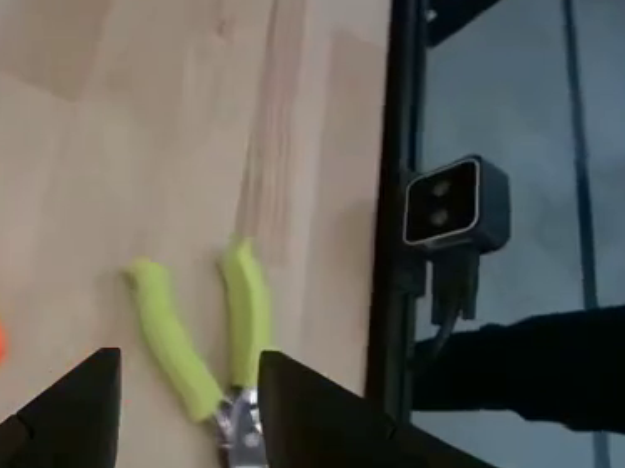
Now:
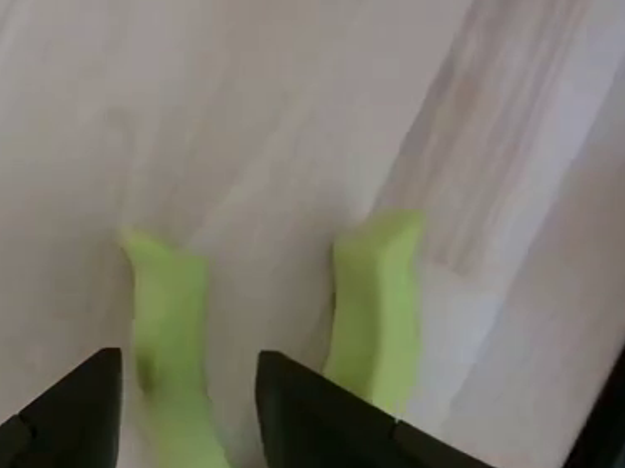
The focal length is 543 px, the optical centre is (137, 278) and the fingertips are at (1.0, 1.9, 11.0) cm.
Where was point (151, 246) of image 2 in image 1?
[143, 262]
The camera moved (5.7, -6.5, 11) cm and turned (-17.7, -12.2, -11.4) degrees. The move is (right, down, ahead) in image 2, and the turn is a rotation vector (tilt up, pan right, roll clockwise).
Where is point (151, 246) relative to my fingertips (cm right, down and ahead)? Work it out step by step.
In image 1: (143, 262)
Lens distortion: small
Without the rotation = (143, 262) rotated by (17.7, 12.2, 11.4) degrees = (286, 99)
Disparity in y = 99 − 246 = -147 px
Pixels from centre = 99 − 278 = -179 px
Depth = (focal length × move down − pixels from centre × move ahead) ÷ disparity = (543 × (-6.5) − (-179) × 11) ÷ (-147) = (-3529.5 − (-1969)) ÷ (-147) = -1560.5 ÷ (-147) = 10.6 cm
Right of the camera = (x − centre x) × depth ÷ focal length = (151 − 137) × 10.6 ÷ 543 = 0.3 cm
Down from the camera = (y − centre y) × depth ÷ focal length = (246 − 278) × 10.6 ÷ 543 = -0.6 cm
From the fingertips = (right, down, depth) − fingertips = (0.3, -0.6, 10.6) − (1.0, 1.9, 11.0) = (-0.7, -2.5, -0.4) cm
Is that point where the fingertips would close? no
